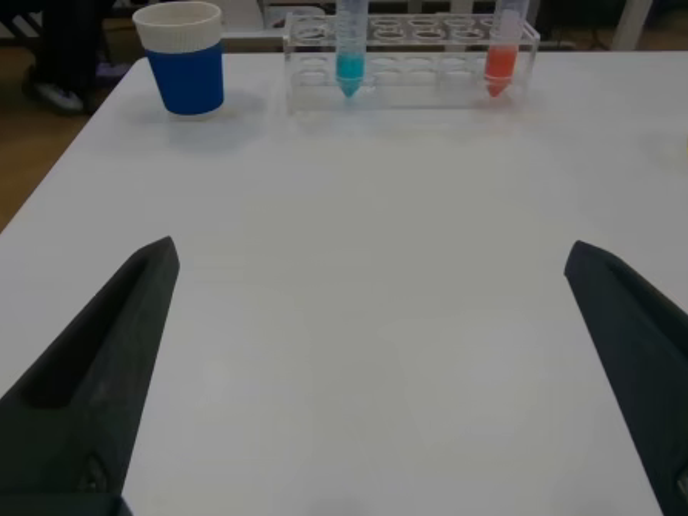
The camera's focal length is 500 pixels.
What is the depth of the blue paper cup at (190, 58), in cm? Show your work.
Physical span ≈ 6.2 cm
Edges: (149, 60), (220, 58)
Span in pixels = √((220 - 149)² + (60 - 58)²) = 71 px
Distance from the camera = focal length × physical span / span in pixels = 500 × 6.2 / 71 = 43.7 cm
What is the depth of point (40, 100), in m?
2.094
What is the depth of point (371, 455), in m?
0.237
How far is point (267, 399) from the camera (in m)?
0.260
